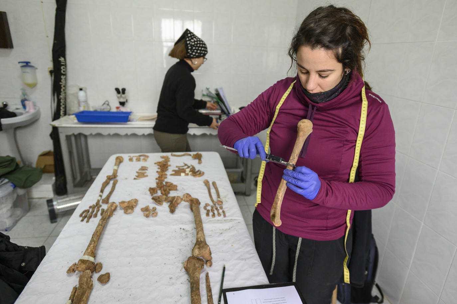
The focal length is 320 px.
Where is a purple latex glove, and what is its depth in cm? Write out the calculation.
Position in the image: (302, 181)
Edge pixels: (283, 170), (318, 191)
Size in pixels = √((318 − 283)² + (191 − 170)²) = 41 px
Real size ≈ 12.7 cm
Distance = focal length × real size / size in pixels = 320 × 12.7 / 41 = 99.1 cm
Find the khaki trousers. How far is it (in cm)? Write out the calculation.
Position in the image: (172, 141)
Edge pixels: (154, 137), (190, 146)
Size in pixels = √((190 − 154)² + (146 − 137)²) = 37 px
Real size ≈ 27.3 cm
Distance = focal length × real size / size in pixels = 320 × 27.3 / 37 = 236.1 cm
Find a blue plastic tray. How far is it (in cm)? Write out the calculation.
Position in the image: (102, 116)
Edge pixels: (74, 115), (129, 115)
Size in pixels = 129 − 74 = 55 px
Real size ≈ 43.7 cm
Distance = focal length × real size / size in pixels = 320 × 43.7 / 55 = 254.3 cm
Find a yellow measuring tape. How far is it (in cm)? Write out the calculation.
Position in the image: (350, 174)
Edge pixels: (295, 80), (345, 282)
Size in pixels = √((345 − 295)² + (282 − 80)²) = 208 px
Real size ≈ 69.6 cm
Distance = focal length × real size / size in pixels = 320 × 69.6 / 208 = 107.1 cm
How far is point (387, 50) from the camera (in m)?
1.74
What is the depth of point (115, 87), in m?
2.92
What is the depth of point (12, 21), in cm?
259.6
